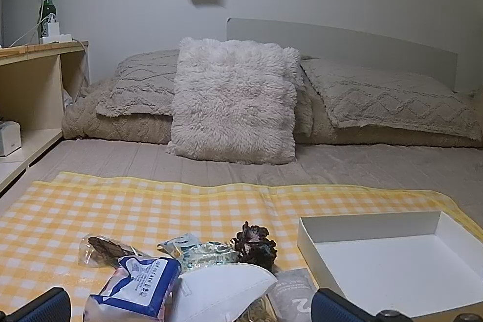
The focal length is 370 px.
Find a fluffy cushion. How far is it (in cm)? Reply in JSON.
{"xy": [236, 90], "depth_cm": 96.4}
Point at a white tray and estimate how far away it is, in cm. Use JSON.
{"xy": [418, 264], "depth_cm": 52.6}
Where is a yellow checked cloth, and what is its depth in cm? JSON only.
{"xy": [27, 254], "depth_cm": 52.0}
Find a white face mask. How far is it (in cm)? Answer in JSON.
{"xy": [211, 296], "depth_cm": 41.3}
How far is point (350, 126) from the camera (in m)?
1.104
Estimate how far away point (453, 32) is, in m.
1.280
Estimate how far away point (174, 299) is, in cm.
43.2
